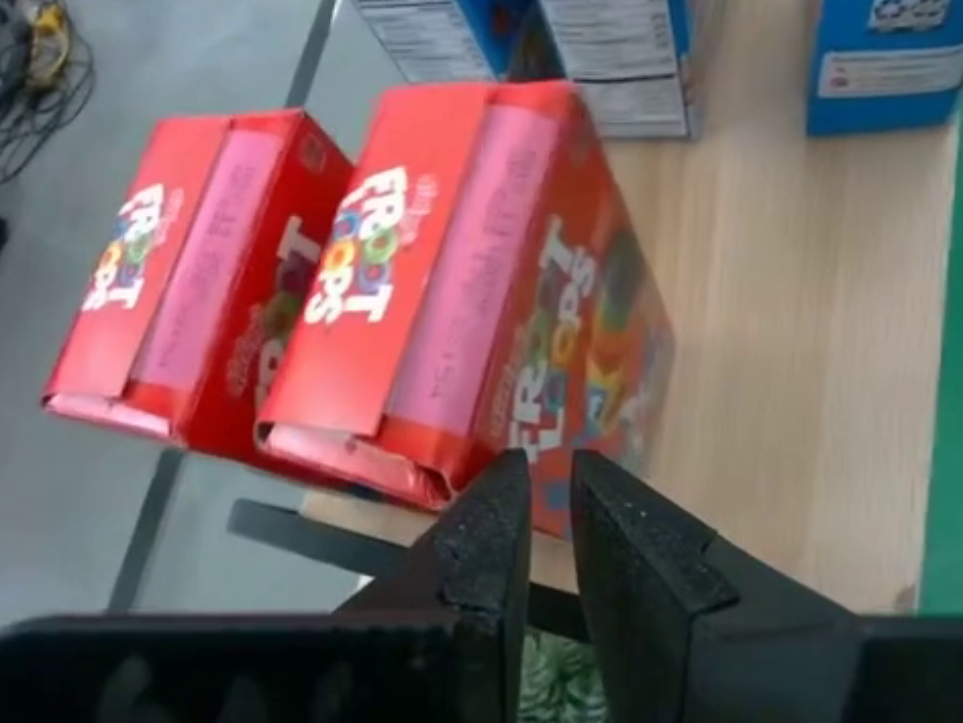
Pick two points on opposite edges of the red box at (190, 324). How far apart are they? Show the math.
True size ~ 6.7 cm
Endpoints: (161, 439), (246, 115)
Apparent size = sqrt((246 - 161)**2 + (439 - 115)**2) = 335 px
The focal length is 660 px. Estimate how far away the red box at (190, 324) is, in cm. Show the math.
Distance = focal length * true size / apparent size = 660 * 6.7 / 335 = 13.2 cm
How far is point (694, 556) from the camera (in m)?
0.069
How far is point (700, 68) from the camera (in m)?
0.218
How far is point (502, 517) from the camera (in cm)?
7.9
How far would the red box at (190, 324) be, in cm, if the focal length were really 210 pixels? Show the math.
Distance = focal length * true size / apparent size = 210 * 6.7 / 335 = 4.2 cm
